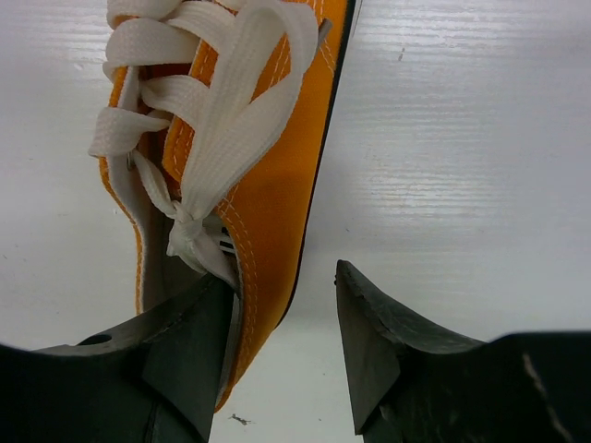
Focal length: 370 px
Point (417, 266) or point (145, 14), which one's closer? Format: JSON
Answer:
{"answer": "point (145, 14)"}
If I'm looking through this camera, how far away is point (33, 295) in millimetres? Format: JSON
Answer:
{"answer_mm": 201}
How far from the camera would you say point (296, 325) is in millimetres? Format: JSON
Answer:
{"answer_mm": 204}
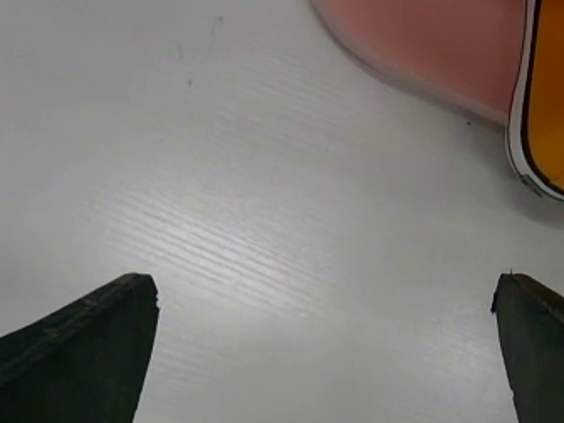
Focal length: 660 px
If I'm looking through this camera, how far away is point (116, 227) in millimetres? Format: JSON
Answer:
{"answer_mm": 366}
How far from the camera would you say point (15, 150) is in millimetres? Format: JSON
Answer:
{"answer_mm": 372}
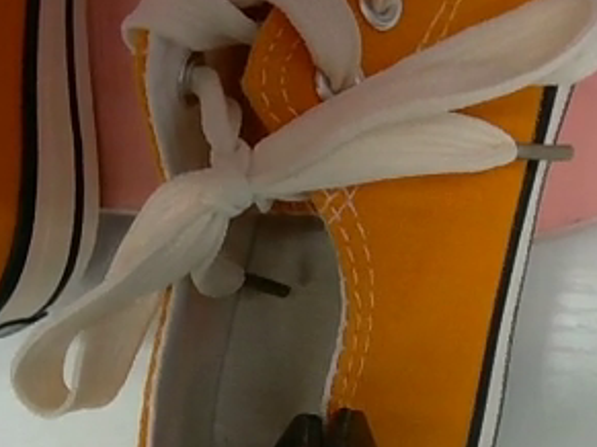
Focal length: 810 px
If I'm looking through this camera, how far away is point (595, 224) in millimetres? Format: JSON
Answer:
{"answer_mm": 205}
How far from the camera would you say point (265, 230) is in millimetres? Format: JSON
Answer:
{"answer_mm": 197}
